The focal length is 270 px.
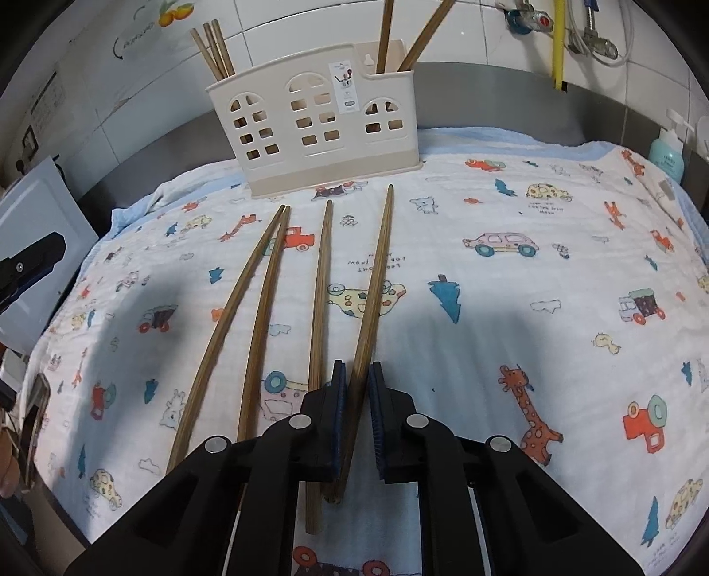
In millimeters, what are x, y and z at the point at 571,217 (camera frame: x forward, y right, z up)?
(175, 191, 74)

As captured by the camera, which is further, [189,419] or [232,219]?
[232,219]

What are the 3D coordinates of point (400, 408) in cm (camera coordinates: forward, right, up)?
(9.0, 1.6, -3.8)

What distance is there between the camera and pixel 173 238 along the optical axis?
0.268 meters

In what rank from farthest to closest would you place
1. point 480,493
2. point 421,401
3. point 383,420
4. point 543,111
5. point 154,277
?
point 543,111, point 154,277, point 421,401, point 383,420, point 480,493

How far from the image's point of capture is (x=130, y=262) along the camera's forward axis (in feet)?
0.876

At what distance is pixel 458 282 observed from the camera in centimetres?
15.3

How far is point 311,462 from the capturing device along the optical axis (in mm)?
66

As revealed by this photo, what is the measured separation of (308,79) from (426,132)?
7.70 inches

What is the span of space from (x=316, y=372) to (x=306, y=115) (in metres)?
0.219

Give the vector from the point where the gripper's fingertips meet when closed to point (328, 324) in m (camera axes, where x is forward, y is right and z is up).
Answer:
(0.023, -0.015, 0.024)

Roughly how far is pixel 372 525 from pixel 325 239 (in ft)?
0.592

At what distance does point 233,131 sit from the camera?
21.4 centimetres

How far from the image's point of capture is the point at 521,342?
122 mm

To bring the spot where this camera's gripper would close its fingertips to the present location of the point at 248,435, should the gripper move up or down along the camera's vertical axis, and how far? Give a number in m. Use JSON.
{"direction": "down", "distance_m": 0.030}

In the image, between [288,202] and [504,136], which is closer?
[288,202]

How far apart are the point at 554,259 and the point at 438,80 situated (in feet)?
0.937

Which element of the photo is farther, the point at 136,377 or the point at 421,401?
the point at 136,377

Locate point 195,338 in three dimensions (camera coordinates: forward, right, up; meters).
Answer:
(0.164, -0.109, -0.025)

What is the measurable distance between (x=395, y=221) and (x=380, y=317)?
90mm

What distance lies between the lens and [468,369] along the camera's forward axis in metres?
0.120

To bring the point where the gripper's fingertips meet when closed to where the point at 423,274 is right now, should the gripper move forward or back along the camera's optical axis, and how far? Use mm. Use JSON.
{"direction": "forward", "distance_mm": 32}

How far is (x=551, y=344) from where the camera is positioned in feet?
0.385

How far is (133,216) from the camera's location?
1.197ft

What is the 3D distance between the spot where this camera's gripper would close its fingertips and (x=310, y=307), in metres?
0.054

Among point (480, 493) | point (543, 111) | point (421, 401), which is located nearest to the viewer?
point (480, 493)

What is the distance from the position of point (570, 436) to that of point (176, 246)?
366 millimetres
